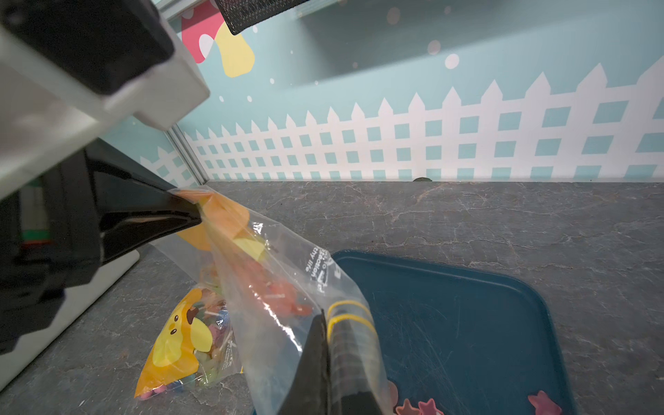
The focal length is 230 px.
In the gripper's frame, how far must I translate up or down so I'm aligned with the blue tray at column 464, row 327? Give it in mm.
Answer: Down: 150 mm
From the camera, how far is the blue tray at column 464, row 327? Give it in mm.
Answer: About 264 mm
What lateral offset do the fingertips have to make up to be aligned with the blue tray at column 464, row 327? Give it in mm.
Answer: Right: 155 mm
